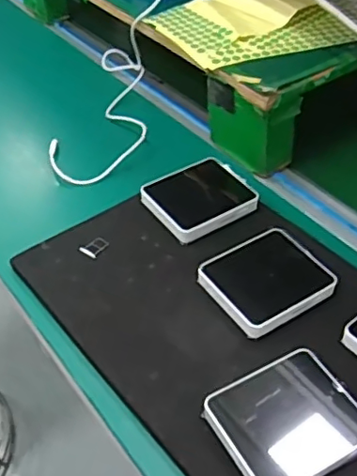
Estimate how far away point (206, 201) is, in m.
0.598
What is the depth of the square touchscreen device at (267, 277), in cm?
52.2
